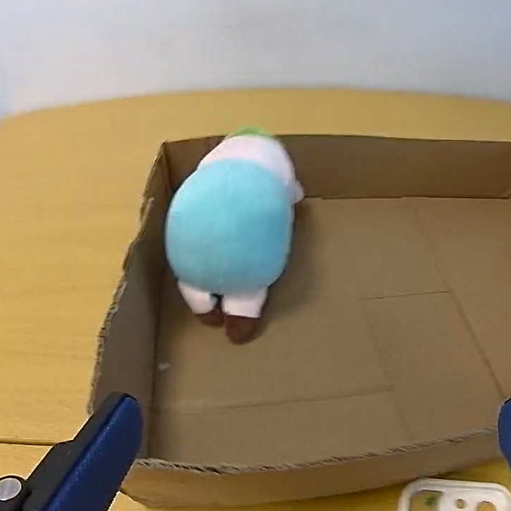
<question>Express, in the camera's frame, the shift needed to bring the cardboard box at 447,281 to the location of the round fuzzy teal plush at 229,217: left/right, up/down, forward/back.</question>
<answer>left 18.0 cm / up 4.6 cm / back 11.3 cm</answer>
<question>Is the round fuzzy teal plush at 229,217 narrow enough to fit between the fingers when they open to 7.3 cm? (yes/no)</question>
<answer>no</answer>
